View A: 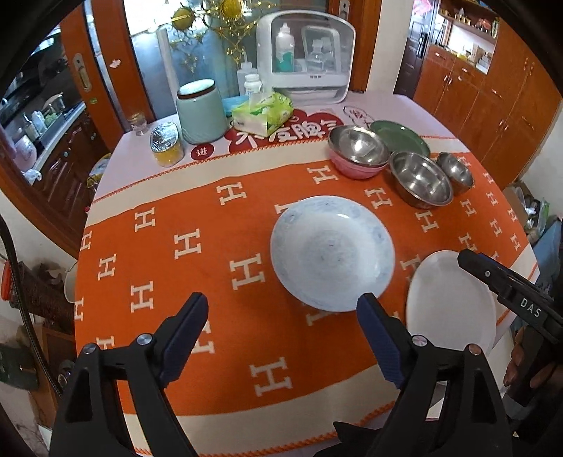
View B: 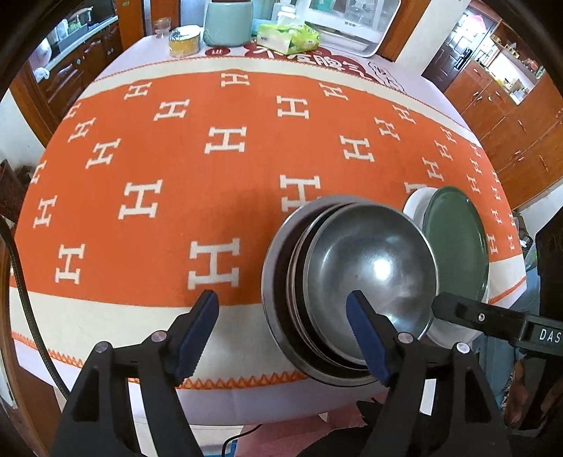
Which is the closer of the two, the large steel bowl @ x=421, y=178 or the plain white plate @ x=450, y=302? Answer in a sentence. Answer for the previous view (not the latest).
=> The closer one is the plain white plate.
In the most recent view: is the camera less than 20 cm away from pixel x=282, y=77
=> Nope.
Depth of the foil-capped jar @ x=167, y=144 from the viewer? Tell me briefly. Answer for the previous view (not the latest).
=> Estimated at 38.3 cm.
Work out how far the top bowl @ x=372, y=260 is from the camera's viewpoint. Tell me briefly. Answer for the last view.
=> Estimated at 14.6 cm.
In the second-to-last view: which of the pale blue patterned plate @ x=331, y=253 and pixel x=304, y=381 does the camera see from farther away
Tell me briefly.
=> The pale blue patterned plate @ x=331, y=253, I'd say.
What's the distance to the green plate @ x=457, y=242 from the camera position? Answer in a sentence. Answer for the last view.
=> It's roughly 20.0 cm from the lens.
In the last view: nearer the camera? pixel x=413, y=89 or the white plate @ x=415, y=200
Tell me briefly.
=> Should be the white plate @ x=415, y=200.
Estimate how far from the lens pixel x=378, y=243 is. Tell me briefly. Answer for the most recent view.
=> About 14.6 cm from the camera.
